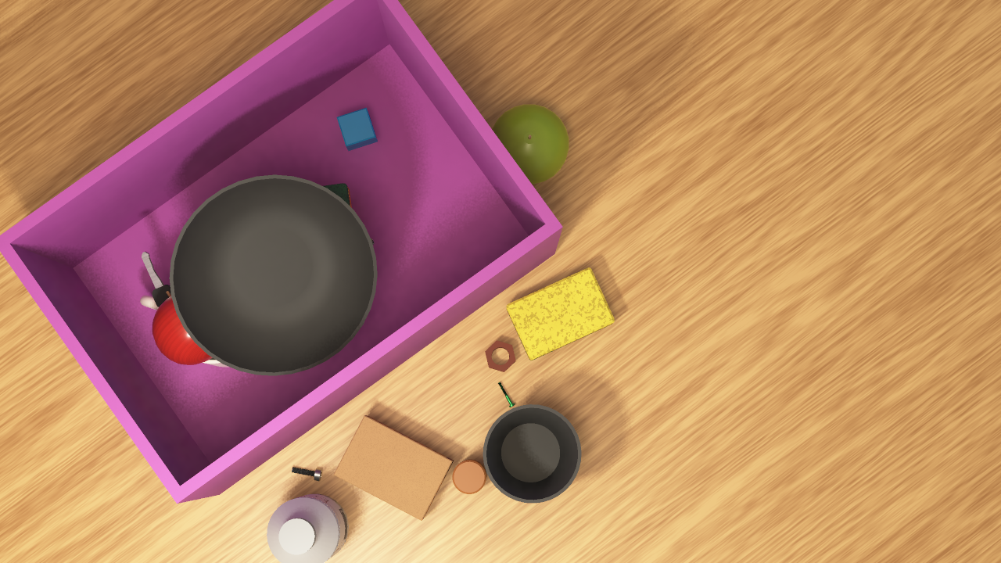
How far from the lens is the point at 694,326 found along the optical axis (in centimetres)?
168.2

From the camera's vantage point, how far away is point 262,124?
5.451 ft

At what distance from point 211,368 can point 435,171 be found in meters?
0.276

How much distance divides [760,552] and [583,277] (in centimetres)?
30.0

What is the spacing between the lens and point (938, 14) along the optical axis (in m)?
1.706

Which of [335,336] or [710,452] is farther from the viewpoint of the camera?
[710,452]

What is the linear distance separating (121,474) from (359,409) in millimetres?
226

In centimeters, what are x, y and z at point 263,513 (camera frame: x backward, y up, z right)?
(-166.8, -21.3, -21.7)

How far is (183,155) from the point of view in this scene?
5.167 feet

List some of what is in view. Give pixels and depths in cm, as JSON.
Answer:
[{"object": "nut", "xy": [497, 346], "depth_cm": 166.7}, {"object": "block", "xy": [356, 129], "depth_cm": 166.6}]

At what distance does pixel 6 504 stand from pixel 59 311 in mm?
286

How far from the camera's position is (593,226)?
5.544ft

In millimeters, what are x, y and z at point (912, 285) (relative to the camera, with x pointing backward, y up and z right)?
(-1685, -4, 381)

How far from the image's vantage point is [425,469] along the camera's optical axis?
1.626 m

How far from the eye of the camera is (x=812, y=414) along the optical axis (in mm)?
1675

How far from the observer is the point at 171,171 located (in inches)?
62.98

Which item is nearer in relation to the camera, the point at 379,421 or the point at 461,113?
the point at 461,113
